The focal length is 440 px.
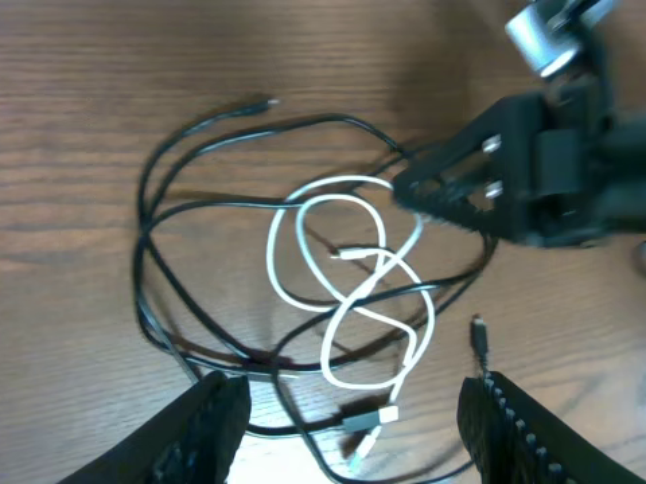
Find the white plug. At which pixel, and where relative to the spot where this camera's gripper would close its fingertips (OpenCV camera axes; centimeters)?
[366,444], offset (2.5, 11.2, 21.7)

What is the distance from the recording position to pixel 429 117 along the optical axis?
33.7 cm

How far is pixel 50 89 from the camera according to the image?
28.0 centimetres

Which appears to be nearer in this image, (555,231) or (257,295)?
(555,231)

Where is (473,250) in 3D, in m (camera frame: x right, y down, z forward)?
(0.120, 0.007, 0.339)

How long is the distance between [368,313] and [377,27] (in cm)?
21.7

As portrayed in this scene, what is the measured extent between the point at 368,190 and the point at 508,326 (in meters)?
0.159

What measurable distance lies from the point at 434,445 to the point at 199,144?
0.276 meters

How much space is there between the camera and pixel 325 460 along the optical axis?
1.002ft

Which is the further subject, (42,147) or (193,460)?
(42,147)

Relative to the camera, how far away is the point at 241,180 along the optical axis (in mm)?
303

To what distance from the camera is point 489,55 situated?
352mm

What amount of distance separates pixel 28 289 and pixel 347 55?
0.855ft

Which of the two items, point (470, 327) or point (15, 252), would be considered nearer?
point (15, 252)

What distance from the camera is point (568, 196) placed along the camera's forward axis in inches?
6.74

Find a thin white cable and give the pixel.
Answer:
[374,273]

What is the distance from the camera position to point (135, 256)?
0.285m

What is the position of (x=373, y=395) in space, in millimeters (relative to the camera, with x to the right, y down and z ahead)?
(37, 112, 316)

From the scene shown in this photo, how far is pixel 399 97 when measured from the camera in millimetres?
332
